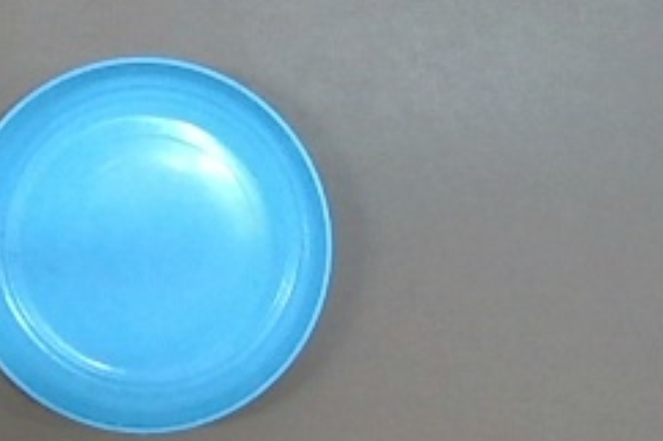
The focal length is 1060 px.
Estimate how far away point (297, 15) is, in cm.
57.4
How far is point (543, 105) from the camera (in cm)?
57.7
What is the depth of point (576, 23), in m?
0.57
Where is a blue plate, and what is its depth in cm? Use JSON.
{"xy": [141, 215], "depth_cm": 57.0}
